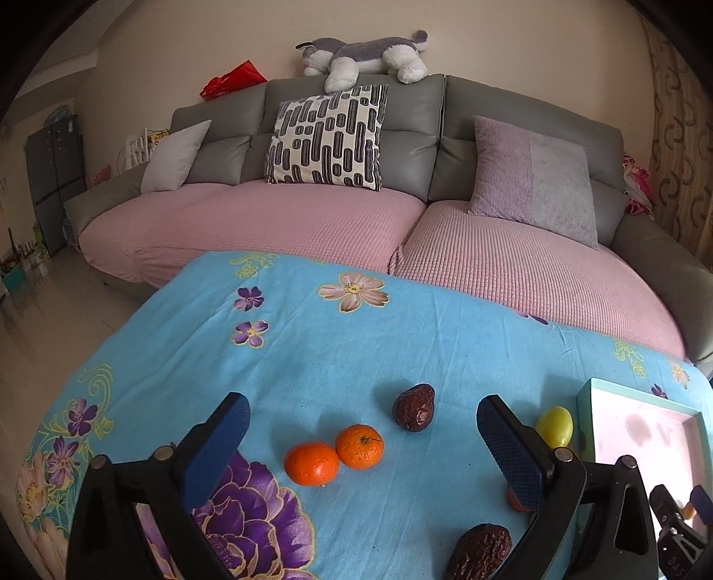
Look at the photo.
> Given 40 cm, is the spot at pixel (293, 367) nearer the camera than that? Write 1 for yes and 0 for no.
1
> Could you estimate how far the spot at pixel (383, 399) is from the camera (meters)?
0.234 m
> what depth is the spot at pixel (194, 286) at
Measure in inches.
13.5 in
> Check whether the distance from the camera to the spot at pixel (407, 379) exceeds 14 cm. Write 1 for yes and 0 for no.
1
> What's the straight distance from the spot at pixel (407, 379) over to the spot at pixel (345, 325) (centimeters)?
9.4 cm
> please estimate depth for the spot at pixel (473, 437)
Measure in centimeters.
20.5 cm
